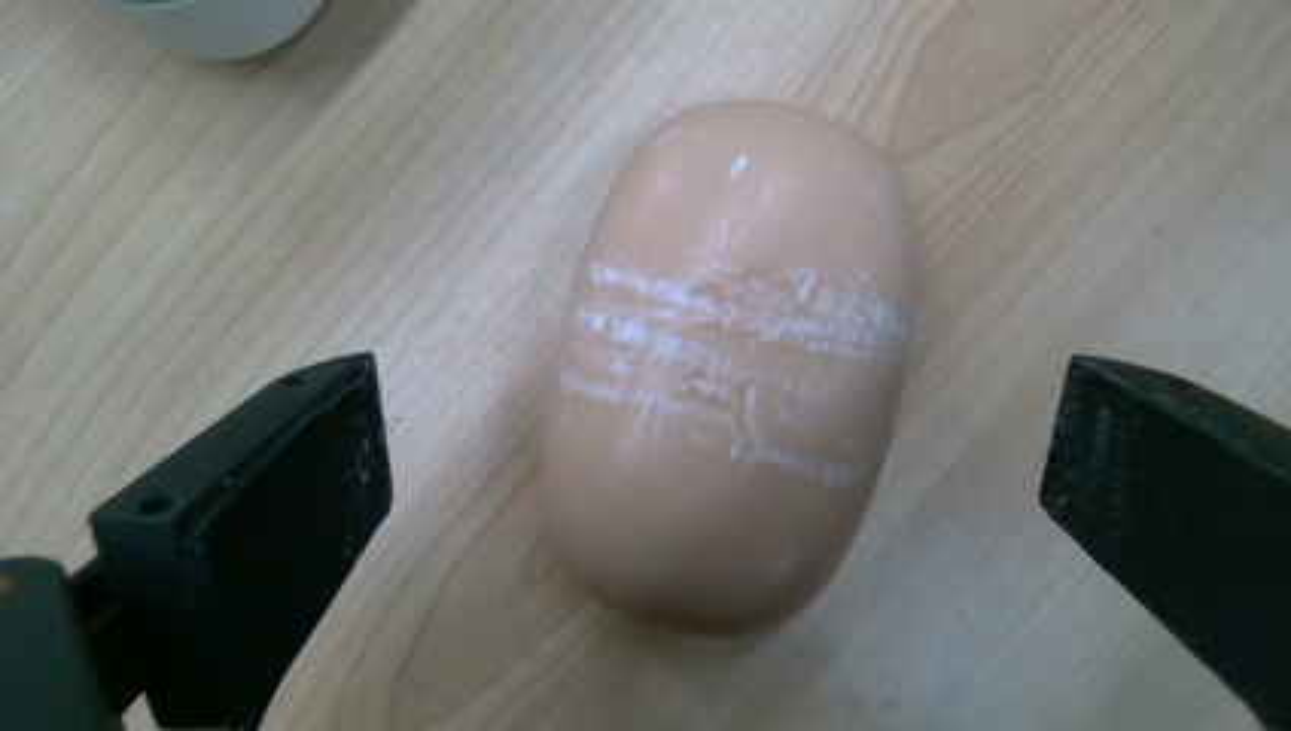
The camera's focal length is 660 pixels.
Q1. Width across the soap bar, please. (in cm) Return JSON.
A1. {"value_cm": 5.7}

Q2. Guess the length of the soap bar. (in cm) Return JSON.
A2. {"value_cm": 9.0}

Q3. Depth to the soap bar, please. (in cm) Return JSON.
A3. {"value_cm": 10.4}

